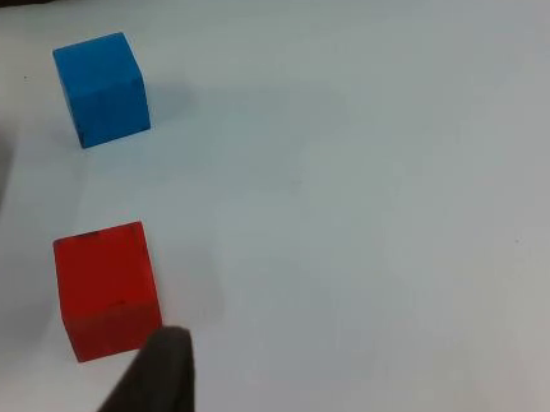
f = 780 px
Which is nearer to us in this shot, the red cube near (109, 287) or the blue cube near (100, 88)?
the red cube
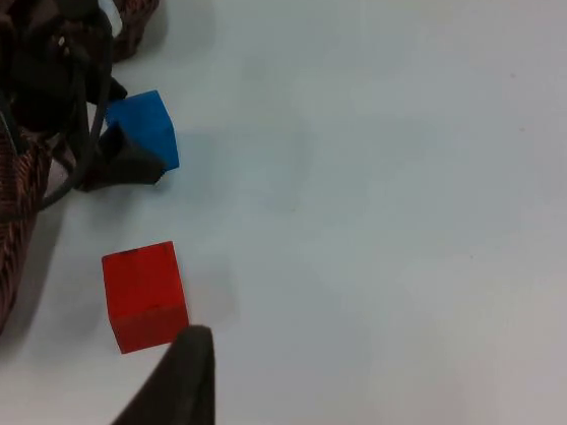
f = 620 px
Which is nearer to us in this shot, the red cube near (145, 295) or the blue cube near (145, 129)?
the red cube
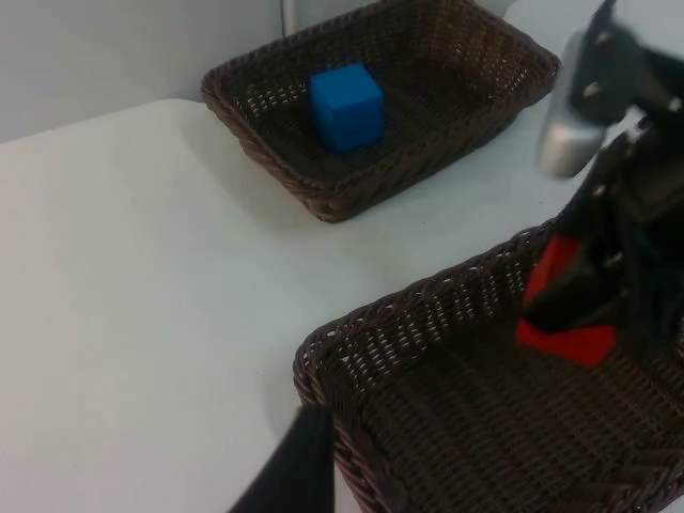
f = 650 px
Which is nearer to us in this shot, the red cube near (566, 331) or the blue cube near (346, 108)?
the red cube
